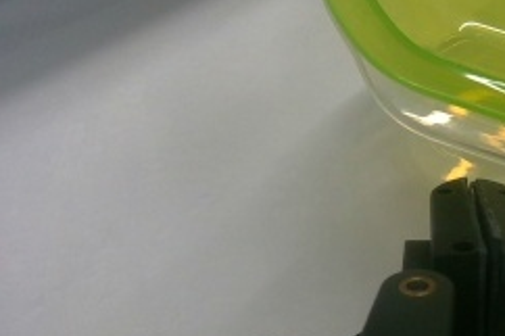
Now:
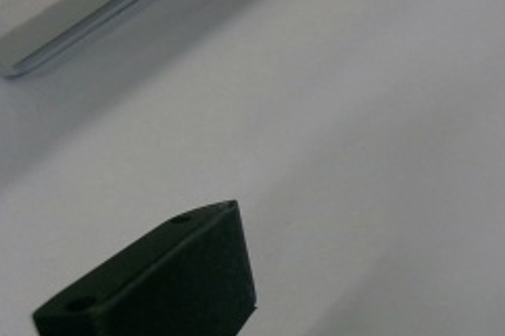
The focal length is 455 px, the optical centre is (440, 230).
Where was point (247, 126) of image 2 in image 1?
[114, 197]
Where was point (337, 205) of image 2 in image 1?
[224, 318]
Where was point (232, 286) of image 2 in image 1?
on the gripper
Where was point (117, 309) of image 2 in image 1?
on the gripper
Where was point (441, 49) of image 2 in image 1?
[368, 127]
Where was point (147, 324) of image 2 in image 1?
on the gripper
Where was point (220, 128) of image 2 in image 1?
[75, 196]
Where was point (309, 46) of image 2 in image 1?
[208, 100]
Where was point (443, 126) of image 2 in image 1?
[362, 225]
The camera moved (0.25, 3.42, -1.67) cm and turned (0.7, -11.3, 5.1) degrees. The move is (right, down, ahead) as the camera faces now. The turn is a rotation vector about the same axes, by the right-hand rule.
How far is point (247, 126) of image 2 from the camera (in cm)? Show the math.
Match in image 1: (114, 197)
Lens distortion: small
Without the rotation = (114, 197) rotated by (-0.7, 11.3, -5.1) degrees = (233, 228)
Shift in y = 228 - 126 = 102 px
Pixels from centre = 228 - 230 = -2 px
Depth = (focal length * move down - pixels from centre * move ahead) / shift = (455 * 3.42 - (-2) * (-1.67)) / 102 = (1556.1 - 3.34) / 102 = 1552.76 / 102 = 15.2 cm
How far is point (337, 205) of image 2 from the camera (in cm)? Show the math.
Match in image 1: (224, 318)
Lens distortion: small
Without the rotation = (224, 318) rotated by (-0.7, 11.3, -5.1) degrees = (333, 331)
Shift in y = 331 - 205 = 126 px
Pixels from centre = 331 - 230 = 101 px
Depth = (focal length * move down - pixels from centre * move ahead) / shift = (455 * 3.42 - 101 * (-1.67)) / 126 = (1556.1 - (-168.67)) / 126 = 1724.77 / 126 = 13.7 cm
